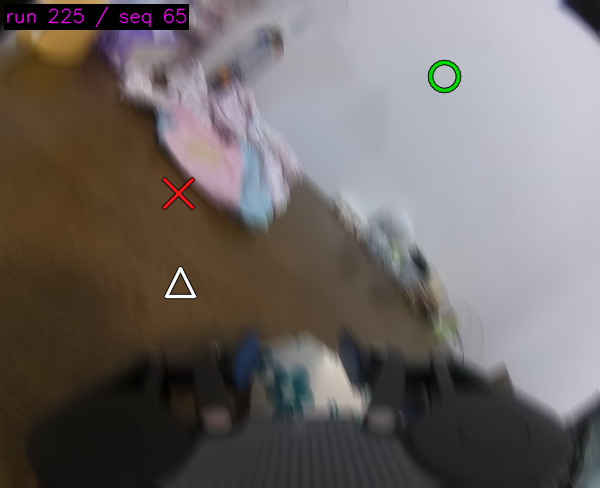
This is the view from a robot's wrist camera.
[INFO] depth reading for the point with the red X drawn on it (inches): 9.4
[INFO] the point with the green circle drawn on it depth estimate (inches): 18.3
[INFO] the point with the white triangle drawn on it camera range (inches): 7.4
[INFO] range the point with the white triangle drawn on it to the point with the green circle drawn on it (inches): 26.9
